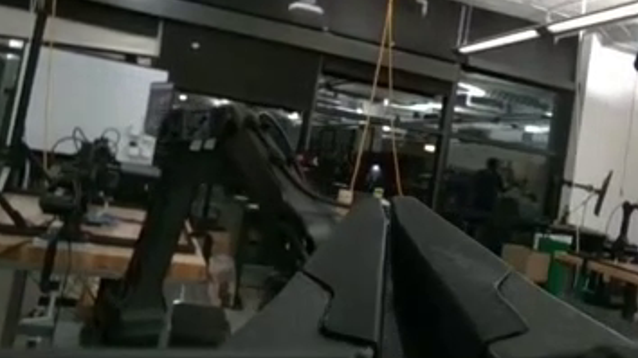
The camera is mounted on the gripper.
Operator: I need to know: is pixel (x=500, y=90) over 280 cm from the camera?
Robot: Yes
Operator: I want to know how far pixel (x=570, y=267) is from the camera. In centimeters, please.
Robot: 377 cm
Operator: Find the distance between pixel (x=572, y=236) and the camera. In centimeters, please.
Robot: 403 cm
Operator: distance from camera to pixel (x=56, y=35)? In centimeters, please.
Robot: 447 cm
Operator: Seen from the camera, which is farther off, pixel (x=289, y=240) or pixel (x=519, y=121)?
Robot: Pixel (x=519, y=121)
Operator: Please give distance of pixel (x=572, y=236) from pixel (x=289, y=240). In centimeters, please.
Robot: 396 cm
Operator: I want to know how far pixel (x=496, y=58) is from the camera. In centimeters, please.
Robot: 513 cm
